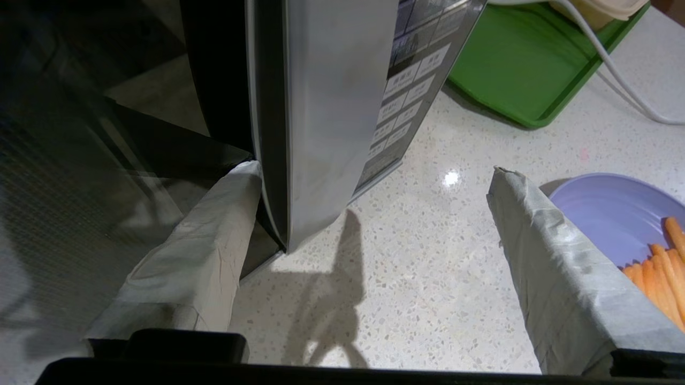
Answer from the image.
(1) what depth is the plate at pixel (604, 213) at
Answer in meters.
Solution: Looks like 0.331 m.
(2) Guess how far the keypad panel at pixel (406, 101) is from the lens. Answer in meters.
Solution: The camera is 0.193 m from the keypad panel at pixel (406, 101).
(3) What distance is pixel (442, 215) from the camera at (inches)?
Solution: Roughly 12.3 in from the viewpoint.
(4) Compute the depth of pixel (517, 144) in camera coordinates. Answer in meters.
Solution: 0.366 m.
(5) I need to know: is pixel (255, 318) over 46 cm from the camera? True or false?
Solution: false
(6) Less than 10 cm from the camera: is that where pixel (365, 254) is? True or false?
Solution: false
